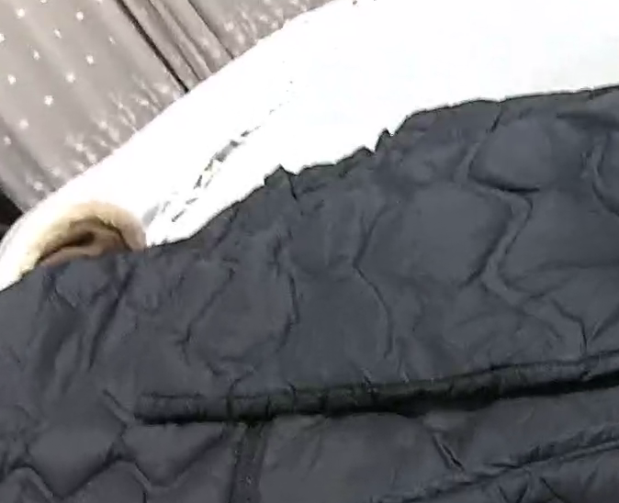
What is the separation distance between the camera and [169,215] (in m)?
0.71

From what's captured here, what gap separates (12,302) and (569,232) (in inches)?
17.71

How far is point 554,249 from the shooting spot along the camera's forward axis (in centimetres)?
24.7

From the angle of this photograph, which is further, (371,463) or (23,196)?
(23,196)

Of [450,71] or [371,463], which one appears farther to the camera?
[450,71]

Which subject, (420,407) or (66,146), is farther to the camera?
(66,146)

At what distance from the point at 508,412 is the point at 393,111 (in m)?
0.42

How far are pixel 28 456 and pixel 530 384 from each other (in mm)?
314

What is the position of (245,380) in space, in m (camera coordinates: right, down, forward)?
(-0.035, 0.068, 0.302)

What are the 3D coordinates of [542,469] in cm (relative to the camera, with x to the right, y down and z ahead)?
(8.0, 7.4, 17.4)

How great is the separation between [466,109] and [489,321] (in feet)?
0.78

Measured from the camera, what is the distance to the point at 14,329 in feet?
1.44

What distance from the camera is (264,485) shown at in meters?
0.24

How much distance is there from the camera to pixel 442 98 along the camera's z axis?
1.786 ft

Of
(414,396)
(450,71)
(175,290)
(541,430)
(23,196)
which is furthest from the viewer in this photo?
(23,196)

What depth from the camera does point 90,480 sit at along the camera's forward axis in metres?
0.30

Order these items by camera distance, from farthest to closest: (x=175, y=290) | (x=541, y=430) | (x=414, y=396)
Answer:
(x=175, y=290), (x=414, y=396), (x=541, y=430)

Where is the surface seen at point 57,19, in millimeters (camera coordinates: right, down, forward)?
(-1052, -998, 2026)

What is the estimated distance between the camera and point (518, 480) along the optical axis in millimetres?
176

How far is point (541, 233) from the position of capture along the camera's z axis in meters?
0.26

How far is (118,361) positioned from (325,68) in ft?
2.00

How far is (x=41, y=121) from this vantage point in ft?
7.02

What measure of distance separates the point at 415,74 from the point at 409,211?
353 millimetres
